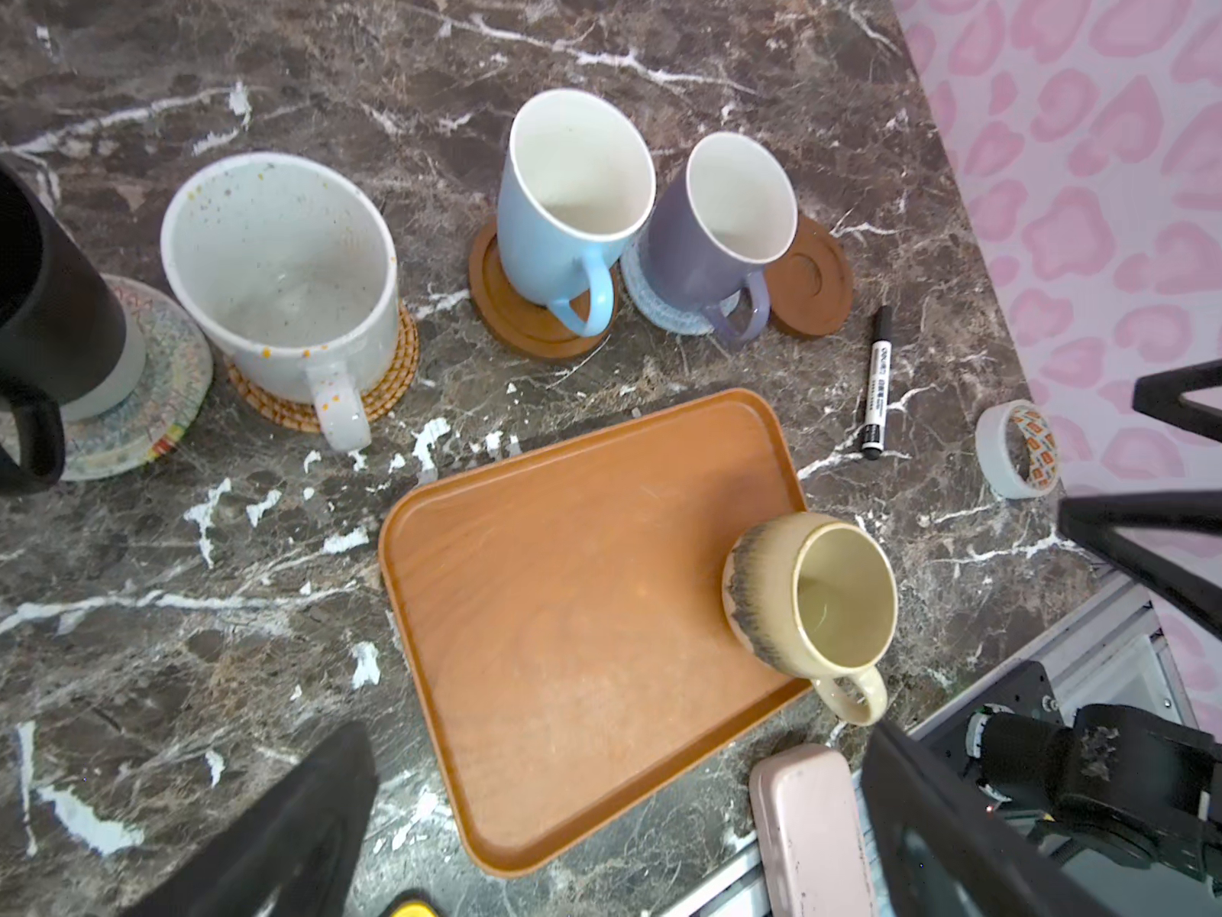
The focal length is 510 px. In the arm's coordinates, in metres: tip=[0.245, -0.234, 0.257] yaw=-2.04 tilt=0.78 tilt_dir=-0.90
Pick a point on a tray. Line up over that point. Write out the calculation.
Tray: pixel (589, 679)
Where the gripper would land: (467, 633)
Gap right in the picture ≈ 0.080 m
Gap up in the picture ≈ -0.031 m
Picture right, in the arm's axes = (cos(yaw), sin(yaw)) = (cos(-2.04), sin(-2.04)) = (-0.452, -0.892)
Picture up, in the arm's axes = (-sin(yaw), cos(yaw)) = (0.892, -0.452)
Move = gap right × picture right + gap up × picture up = 0.080 × (-0.452, -0.892) + (-0.031) × (0.892, -0.452) = (-0.064, -0.057) m
New position = tip + move = (0.245, -0.234) + (-0.064, -0.057) = (0.181, -0.291) m
Length of the move = √((-0.064)² + (-0.057)²) = 0.086 m
Lined up to begin with (within 0.02 m)? 0.086 ≥ 0.02, so no
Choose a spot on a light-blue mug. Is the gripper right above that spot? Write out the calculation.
Light-blue mug: pixel (574, 205)
Where the gripper would land: (467, 633)
Gap right in the picture ≈ 0.051 m
Gap up in the picture ≈ 0.264 m
Picture right, in the arm's axes = (cos(yaw), sin(yaw)) = (cos(-2.04), sin(-2.04)) = (-0.452, -0.892)
Picture up, in the arm's axes = (-sin(yaw), cos(yaw)) = (0.892, -0.452)
Move = gap right × picture right + gap up × picture up = 0.051 × (-0.452, -0.892) + 0.264 × (0.892, -0.452) = (0.212, -0.165) m
New position = tip + move = (0.245, -0.234) + (0.212, -0.165) = (0.457, -0.399) m
Length of the move = √(0.212² + (-0.165)²) = 0.269 m
Lined up (within 0.02 m)? 0.269 ≥ 0.02, so no
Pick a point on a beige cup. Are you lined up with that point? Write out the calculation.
Beige cup: pixel (819, 616)
Where the gripper would land: (467, 633)
Gap right in the picture ≈ 0.233 m
Gap up in the picture ≈ 0.004 m
Picture right, in the arm's axes = (cos(yaw), sin(yaw)) = (cos(-2.04), sin(-2.04)) = (-0.452, -0.892)
Picture up, in the arm's axes = (-sin(yaw), cos(yaw)) = (0.892, -0.452)
Move = gap right × picture right + gap up × picture up = 0.233 × (-0.452, -0.892) + 0.004 × (0.892, -0.452) = (-0.102, -0.210) m
New position = tip + move = (0.245, -0.234) + (-0.102, -0.210) = (0.143, -0.444) m
Length of the move = √((-0.102)² + (-0.210)²) = 0.233 m
Lined up (within 0.02 m)? 0.233 ≥ 0.02, so no
